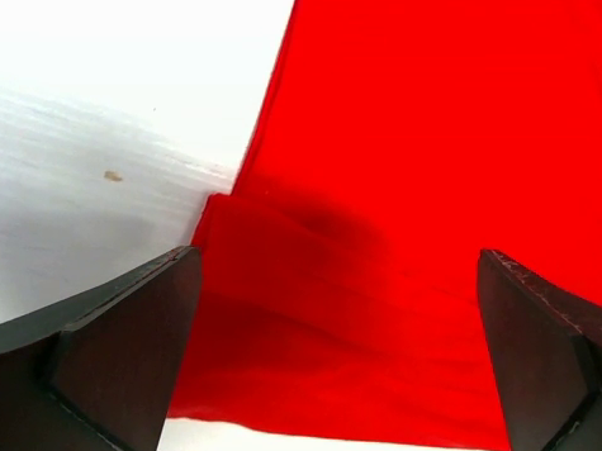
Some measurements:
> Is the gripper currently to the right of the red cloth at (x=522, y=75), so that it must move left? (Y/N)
N.
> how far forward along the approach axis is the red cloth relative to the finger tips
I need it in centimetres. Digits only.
11.1
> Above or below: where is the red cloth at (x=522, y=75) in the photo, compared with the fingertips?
Above.
